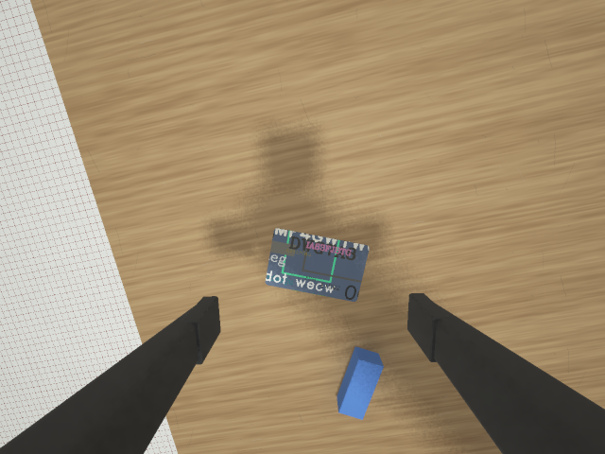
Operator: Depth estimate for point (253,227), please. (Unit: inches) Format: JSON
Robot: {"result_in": 8.8}
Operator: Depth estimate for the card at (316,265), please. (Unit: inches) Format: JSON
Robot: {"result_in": 8.9}
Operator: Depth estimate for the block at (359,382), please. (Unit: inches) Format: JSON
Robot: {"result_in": 8.7}
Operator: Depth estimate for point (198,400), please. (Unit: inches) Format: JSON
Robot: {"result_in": 10.0}
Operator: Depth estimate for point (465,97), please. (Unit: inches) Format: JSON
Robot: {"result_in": 7.9}
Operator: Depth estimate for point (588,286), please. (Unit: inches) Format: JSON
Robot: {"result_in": 8.6}
